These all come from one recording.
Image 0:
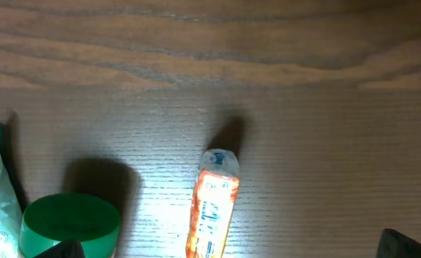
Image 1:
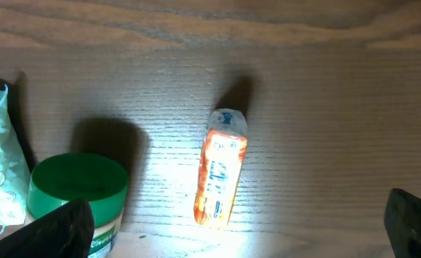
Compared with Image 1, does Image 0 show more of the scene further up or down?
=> up
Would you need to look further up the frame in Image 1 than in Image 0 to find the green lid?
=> yes
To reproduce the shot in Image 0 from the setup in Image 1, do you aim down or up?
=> up
